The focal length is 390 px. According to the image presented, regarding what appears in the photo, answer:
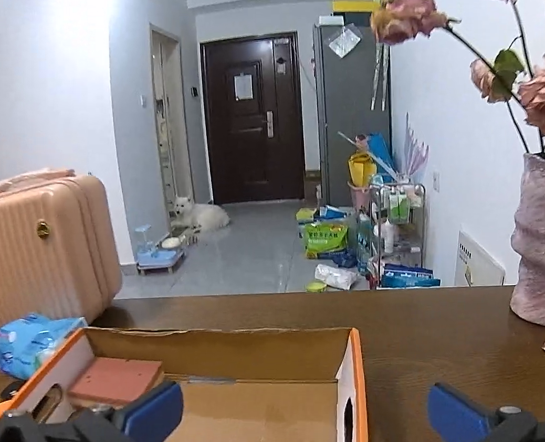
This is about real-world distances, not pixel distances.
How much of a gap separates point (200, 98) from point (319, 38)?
2222 millimetres

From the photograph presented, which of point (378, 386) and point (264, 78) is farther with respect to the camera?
point (264, 78)

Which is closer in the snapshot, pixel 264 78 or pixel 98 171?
pixel 98 171

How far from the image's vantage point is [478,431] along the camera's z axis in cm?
8.4

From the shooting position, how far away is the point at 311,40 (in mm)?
4303

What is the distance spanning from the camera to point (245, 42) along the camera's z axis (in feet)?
14.461

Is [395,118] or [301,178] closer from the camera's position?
[395,118]

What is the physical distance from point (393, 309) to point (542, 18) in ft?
2.570

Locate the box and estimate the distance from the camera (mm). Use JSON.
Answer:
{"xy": [358, 388], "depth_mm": 277}

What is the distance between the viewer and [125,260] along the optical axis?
288.5 cm

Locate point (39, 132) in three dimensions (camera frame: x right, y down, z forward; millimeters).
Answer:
(-1801, -766, 2600)

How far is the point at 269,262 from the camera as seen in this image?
284.8 centimetres

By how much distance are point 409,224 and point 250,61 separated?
336.6 cm

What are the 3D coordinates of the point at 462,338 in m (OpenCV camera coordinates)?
(0.245, 0.145, 0.442)

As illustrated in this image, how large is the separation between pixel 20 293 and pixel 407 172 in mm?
2204

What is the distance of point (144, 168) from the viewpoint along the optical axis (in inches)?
122.02

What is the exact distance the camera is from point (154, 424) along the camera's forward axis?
103 mm

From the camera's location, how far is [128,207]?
280.3 cm
